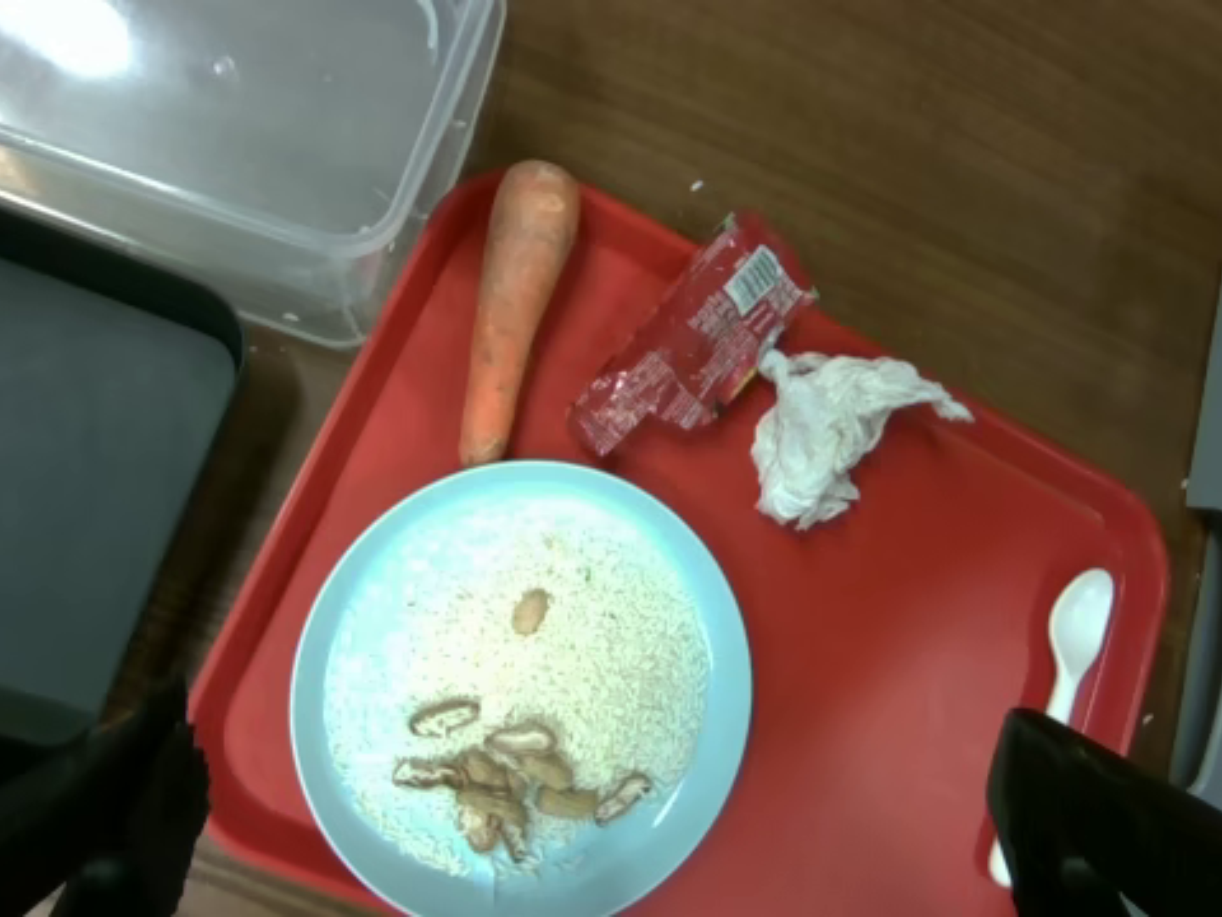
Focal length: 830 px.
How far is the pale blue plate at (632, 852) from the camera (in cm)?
33.9
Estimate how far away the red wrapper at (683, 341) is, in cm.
36.4
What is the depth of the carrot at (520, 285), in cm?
33.4
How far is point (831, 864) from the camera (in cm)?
37.2
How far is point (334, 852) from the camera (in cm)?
31.5
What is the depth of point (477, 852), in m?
0.327
